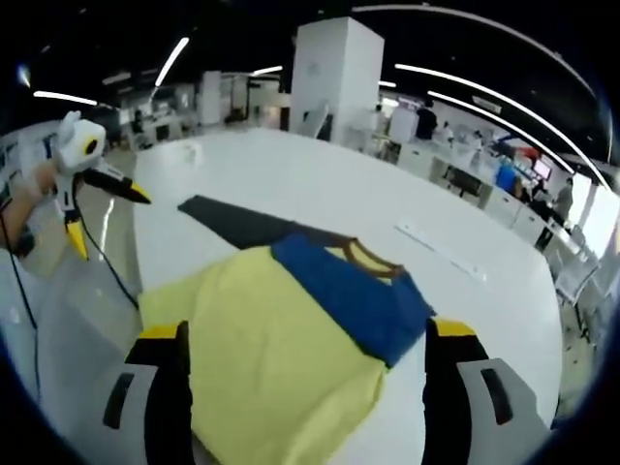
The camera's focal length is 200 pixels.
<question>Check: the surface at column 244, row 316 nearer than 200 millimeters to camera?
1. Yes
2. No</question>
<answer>2. No</answer>
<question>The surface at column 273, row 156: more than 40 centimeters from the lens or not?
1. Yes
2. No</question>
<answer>1. Yes</answer>
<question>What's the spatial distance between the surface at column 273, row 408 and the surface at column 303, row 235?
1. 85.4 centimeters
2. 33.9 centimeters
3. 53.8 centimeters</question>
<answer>2. 33.9 centimeters</answer>
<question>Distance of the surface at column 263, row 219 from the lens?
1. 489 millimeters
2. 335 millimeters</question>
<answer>1. 489 millimeters</answer>
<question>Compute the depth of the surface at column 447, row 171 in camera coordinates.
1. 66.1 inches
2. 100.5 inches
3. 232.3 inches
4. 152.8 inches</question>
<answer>2. 100.5 inches</answer>
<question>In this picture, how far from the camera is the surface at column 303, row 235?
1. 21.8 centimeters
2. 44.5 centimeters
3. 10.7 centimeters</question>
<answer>2. 44.5 centimeters</answer>
